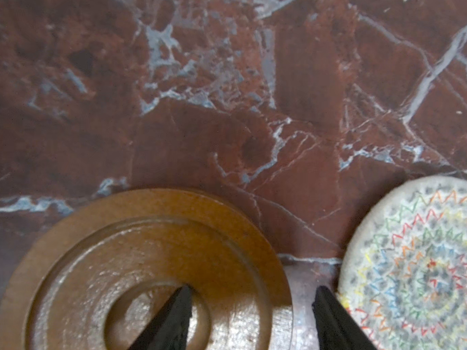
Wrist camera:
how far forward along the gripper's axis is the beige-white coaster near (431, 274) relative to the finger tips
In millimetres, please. about 18 millimetres
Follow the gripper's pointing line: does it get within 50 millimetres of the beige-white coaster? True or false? false
